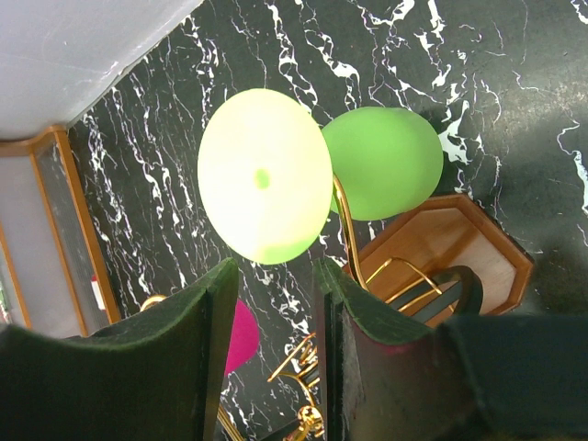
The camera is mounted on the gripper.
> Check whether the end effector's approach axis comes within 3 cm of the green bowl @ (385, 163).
Nope.
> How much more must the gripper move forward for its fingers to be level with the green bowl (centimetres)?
Around 8.9 cm.
